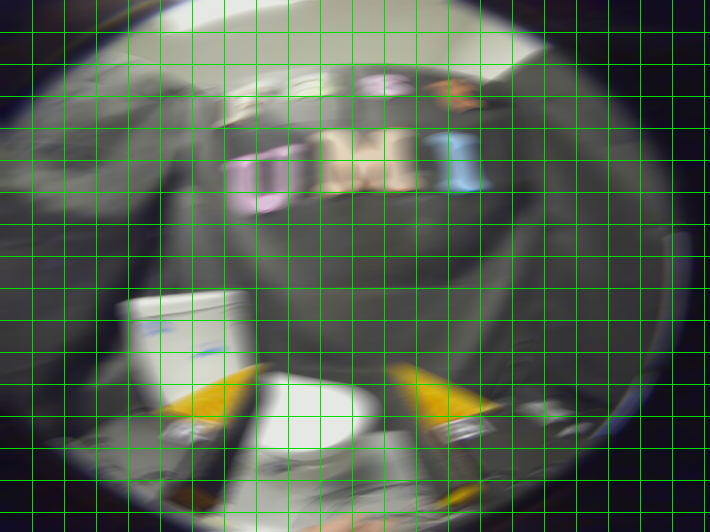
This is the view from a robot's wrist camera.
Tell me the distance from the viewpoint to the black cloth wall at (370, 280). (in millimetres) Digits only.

873

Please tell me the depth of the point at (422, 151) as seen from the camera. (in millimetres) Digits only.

836

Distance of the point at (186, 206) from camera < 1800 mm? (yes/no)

yes

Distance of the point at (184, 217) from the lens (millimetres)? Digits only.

842

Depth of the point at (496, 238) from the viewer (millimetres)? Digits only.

881

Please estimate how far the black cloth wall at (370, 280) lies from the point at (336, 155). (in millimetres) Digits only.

551

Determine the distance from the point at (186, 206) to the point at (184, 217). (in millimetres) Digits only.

64

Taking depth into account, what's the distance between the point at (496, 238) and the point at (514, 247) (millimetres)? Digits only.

114

